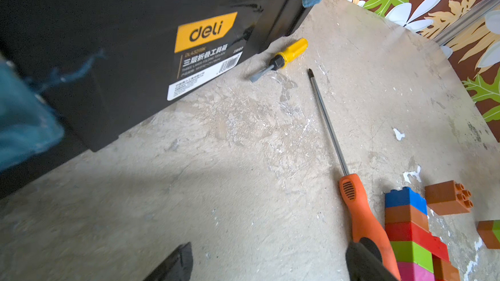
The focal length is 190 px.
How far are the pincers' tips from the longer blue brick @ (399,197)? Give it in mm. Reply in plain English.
The distance separating the longer blue brick @ (399,197) from the fingertips is 210 mm.
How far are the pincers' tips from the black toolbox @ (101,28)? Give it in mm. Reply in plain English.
The distance separating the black toolbox @ (101,28) from the fingertips is 108 mm.
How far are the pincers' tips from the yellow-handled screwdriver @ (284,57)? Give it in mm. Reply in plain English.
The distance separating the yellow-handled screwdriver @ (284,57) from the fingertips is 209 mm.
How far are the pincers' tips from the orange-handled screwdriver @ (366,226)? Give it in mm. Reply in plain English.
The distance separating the orange-handled screwdriver @ (366,226) from the fingertips is 134 mm.
